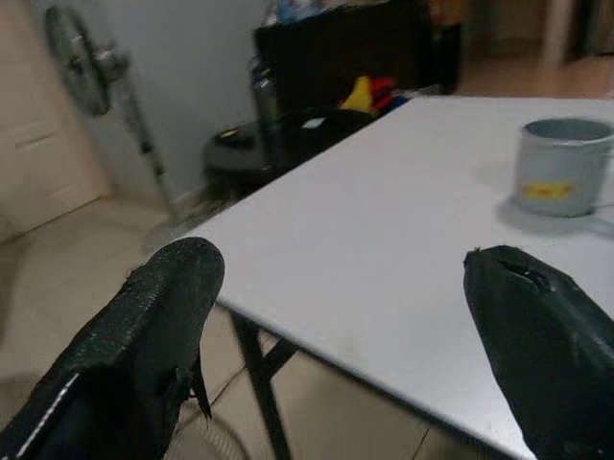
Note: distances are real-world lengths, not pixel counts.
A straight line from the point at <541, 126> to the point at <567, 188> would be 81 mm long.
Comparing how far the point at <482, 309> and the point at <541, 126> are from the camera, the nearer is the point at <482, 309>.
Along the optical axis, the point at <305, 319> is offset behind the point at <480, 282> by 224 mm.
